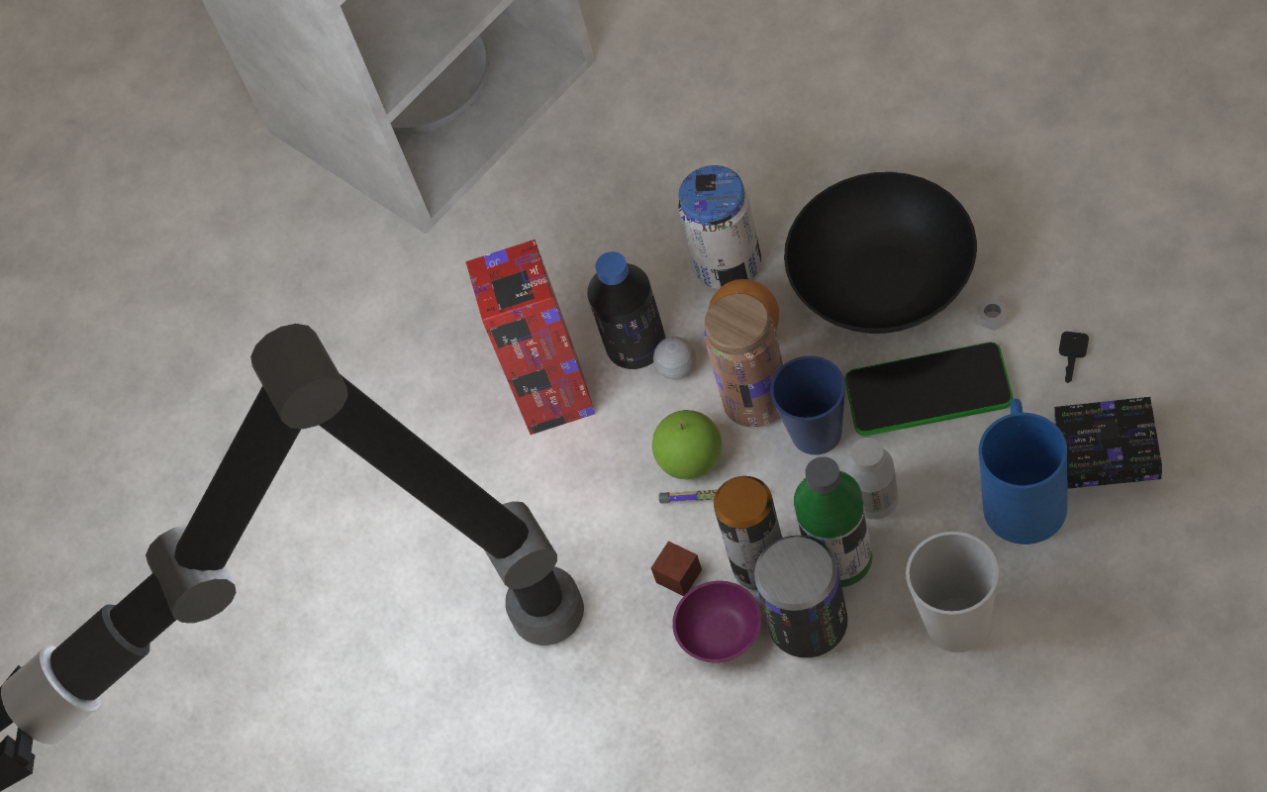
What distance separates the bottle seen at (834, 517) from the camera (feet)?
The range from the camera to the bottle seen at (834, 517) is 6.4 feet.
Tell me the distance from the viewpoint to the can seen at (745, 524). (in feet)
By my estimate, the can seen at (745, 524) is 6.5 feet from the camera.
Roughly how far is the box seen at (1110, 442) from the bottle seen at (834, 517) in the actual scene (feet)?
As the crow flies, the box seen at (1110, 442) to the bottle seen at (834, 517) is 1.0 feet.
Give the 3D distance separating the surface at (808, 633) and the cube seen at (676, 568). (in feet)
The Euclidean distance from the surface at (808, 633) to the cube seen at (676, 568) measures 0.5 feet.
